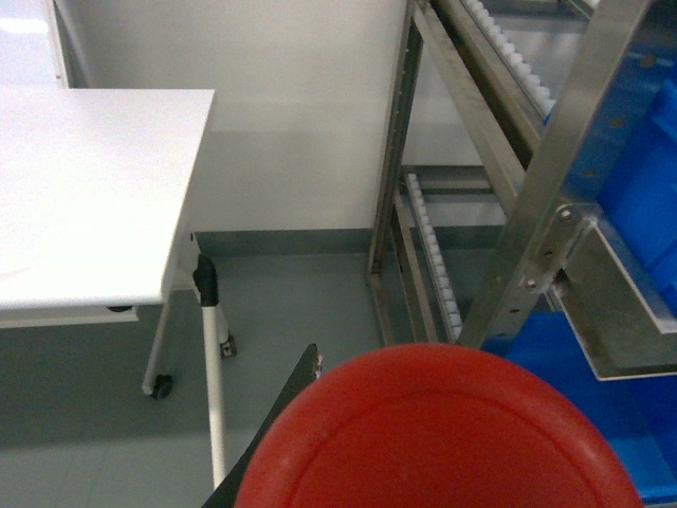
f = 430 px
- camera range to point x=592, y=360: 44.7 centimetres
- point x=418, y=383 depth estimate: 7.4 centimetres
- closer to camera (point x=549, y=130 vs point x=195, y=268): point x=549, y=130
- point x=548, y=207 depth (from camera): 43.0 centimetres
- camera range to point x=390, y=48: 105.0 centimetres
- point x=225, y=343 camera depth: 115.3 centimetres
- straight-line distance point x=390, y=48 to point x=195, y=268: 70.6 centimetres
